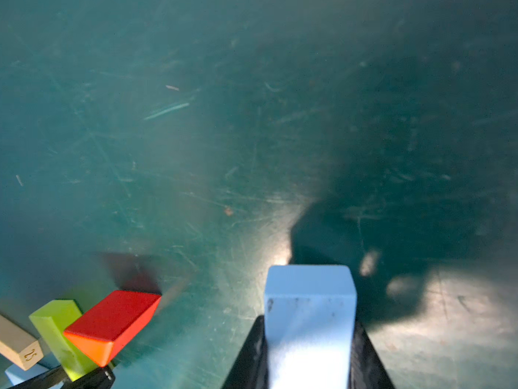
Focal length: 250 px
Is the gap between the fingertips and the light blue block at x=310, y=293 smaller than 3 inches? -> Yes.
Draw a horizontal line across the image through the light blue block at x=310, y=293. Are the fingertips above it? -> No.
